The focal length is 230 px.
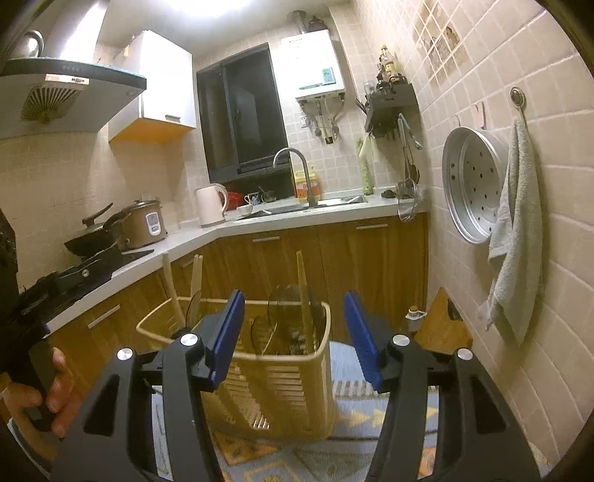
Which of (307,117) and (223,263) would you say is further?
(307,117)

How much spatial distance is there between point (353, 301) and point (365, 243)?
94.0 cm

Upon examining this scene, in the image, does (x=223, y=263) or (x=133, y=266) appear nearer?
(x=133, y=266)

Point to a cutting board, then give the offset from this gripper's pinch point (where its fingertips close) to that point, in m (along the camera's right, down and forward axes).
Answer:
(442,326), offset (0.527, 0.272, 0.535)

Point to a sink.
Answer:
(297, 208)

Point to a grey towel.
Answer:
[516,230]

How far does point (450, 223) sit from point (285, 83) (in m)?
1.445

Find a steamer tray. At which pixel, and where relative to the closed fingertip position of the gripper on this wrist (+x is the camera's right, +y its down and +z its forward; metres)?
(472,182), offset (0.449, -0.190, 0.315)

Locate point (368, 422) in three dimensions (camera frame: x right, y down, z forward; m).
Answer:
(0.079, 0.201, 0.186)

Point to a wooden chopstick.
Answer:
[303,297]

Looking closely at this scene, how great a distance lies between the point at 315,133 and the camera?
145.1 centimetres

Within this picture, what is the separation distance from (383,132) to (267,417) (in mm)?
1228

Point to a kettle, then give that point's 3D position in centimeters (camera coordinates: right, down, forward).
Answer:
[210, 204], at (-50.3, -21.8, 125.3)

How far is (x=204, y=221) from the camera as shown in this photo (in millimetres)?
1274

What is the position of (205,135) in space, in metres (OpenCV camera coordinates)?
(-0.782, -0.910, 1.691)

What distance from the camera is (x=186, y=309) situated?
23.4 cm

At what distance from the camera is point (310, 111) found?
1377mm

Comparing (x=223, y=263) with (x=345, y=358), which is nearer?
(x=345, y=358)

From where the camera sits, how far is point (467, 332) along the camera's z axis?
20.24 inches

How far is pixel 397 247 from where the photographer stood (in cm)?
97.3

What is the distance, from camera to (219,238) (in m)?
1.160

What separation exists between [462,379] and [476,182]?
0.578 m

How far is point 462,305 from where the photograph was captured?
0.582 meters
